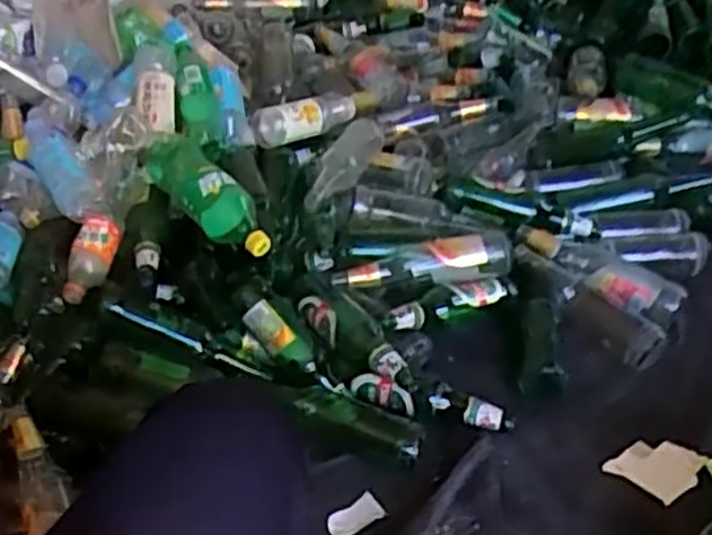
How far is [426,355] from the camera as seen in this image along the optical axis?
1181 mm

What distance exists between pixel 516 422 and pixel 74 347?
61.0 centimetres

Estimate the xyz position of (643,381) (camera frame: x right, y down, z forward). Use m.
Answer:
(0.387, 0.159, 1.162)

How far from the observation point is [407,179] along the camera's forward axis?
54.82 inches

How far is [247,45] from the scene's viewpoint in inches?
61.61

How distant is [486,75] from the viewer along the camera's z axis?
1584 mm

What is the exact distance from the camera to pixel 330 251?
123.0 cm

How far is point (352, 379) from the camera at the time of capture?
3.728 feet

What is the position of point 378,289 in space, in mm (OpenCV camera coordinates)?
(30, 35, 1243)

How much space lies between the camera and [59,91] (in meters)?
1.191

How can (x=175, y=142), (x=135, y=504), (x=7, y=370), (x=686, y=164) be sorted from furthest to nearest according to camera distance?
(x=686, y=164) > (x=175, y=142) > (x=7, y=370) > (x=135, y=504)

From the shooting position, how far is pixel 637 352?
46.33 inches

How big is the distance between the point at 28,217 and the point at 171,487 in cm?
74.2

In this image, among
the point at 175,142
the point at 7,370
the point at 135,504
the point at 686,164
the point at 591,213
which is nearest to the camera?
the point at 135,504

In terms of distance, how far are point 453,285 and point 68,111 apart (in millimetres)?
637

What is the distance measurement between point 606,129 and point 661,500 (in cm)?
73.4

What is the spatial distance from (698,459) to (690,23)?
0.973m

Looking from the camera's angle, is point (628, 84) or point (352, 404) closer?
point (352, 404)

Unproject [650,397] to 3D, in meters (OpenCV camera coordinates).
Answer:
(0.390, 0.177, 1.140)

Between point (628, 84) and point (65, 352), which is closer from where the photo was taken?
point (65, 352)

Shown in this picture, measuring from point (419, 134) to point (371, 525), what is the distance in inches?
31.16

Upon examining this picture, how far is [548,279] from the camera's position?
1290mm

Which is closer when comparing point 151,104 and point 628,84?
point 151,104
